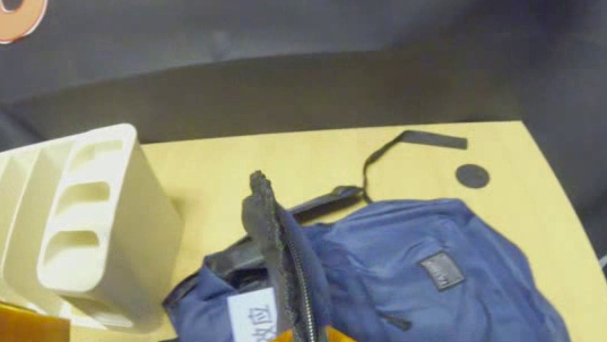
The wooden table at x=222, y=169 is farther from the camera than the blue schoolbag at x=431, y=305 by 0.346 metres.
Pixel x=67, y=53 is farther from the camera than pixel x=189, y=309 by 0.195 metres.
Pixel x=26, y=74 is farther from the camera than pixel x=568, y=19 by 0.183 metres.
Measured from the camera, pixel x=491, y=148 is 0.605 metres away.
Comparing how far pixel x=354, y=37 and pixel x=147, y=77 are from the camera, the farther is pixel x=147, y=77.
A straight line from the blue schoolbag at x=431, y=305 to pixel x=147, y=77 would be 0.647 metres long.
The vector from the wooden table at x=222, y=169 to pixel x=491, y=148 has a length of 0.495 metres.
